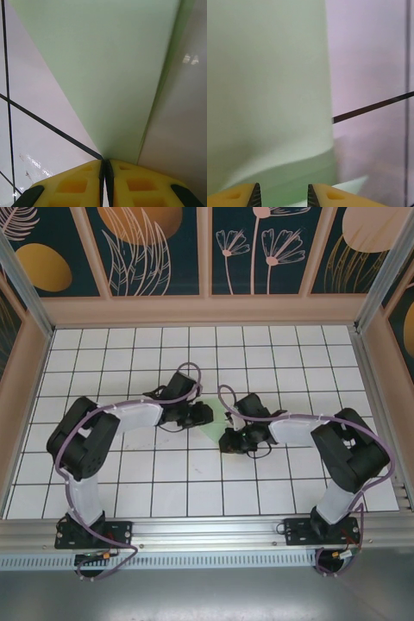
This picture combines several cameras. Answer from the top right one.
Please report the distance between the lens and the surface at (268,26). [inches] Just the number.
4.3
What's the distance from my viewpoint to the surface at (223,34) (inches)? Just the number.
3.8
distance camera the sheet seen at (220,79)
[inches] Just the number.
3.8
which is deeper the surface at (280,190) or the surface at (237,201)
surface at (280,190)
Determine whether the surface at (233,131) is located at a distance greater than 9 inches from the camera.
no
